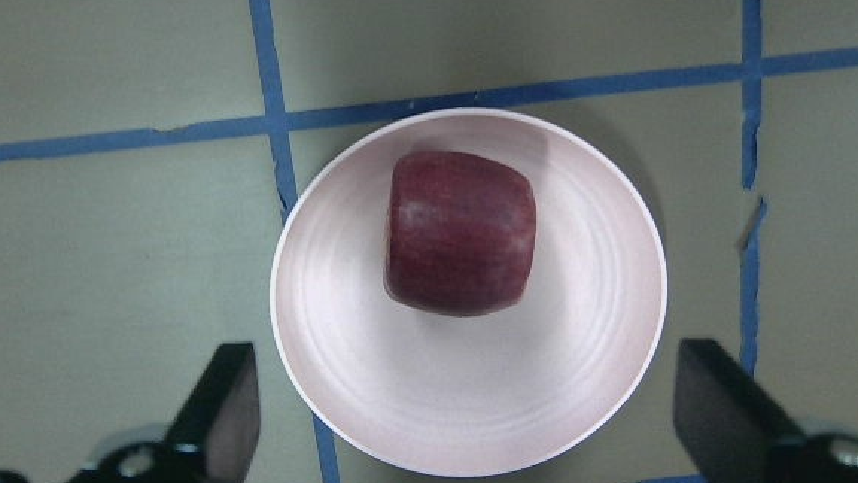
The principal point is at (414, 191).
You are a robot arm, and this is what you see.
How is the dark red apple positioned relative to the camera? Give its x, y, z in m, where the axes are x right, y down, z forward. (0.019, 0.026, 0.289)
